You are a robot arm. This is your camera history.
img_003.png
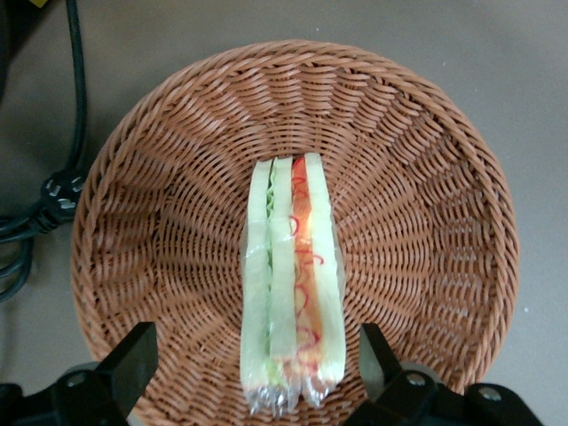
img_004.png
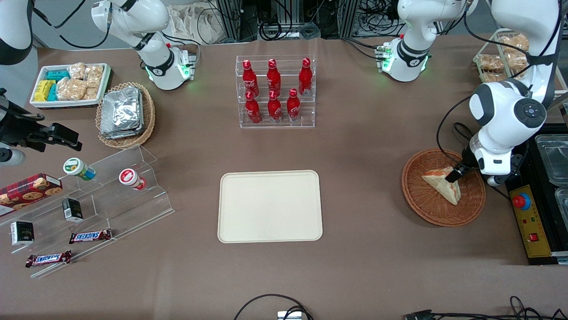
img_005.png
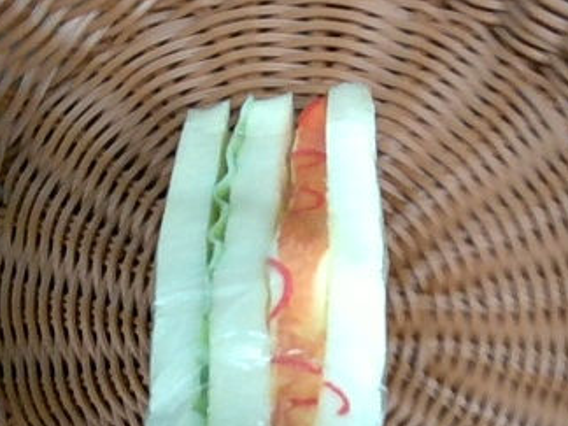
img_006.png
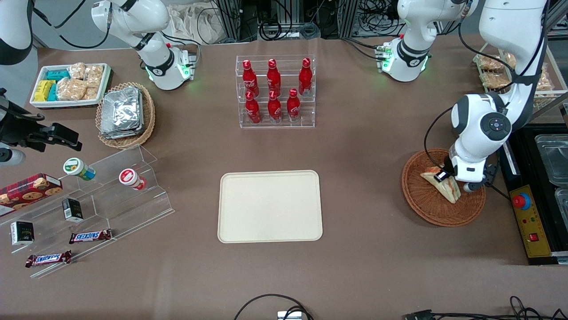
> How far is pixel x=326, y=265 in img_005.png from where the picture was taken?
0.138 m.
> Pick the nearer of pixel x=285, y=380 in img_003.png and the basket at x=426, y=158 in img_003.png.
Pixel x=285, y=380 in img_003.png.
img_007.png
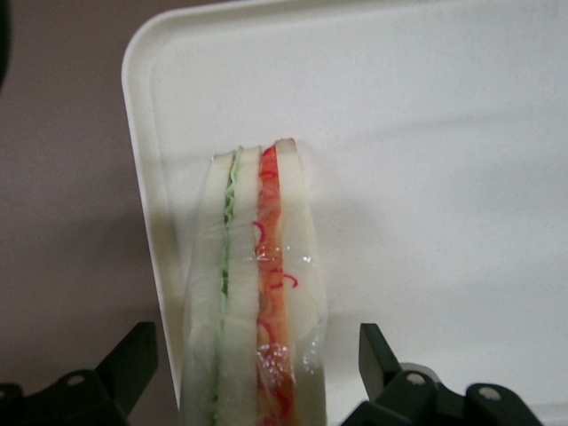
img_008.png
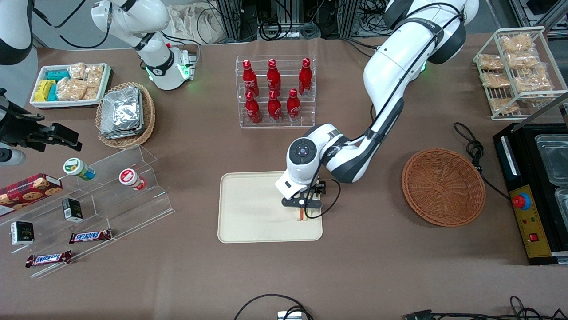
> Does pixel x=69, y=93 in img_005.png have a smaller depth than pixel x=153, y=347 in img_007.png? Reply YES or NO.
NO.
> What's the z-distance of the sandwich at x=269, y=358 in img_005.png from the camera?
0.125 m.
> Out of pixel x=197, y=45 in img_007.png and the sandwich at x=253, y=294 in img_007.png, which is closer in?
The sandwich at x=253, y=294 in img_007.png.
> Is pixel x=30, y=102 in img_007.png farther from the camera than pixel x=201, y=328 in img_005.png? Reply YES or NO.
YES.
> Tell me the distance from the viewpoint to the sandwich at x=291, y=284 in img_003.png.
0.178 m.
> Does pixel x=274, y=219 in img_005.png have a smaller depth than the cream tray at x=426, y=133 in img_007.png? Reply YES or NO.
YES.
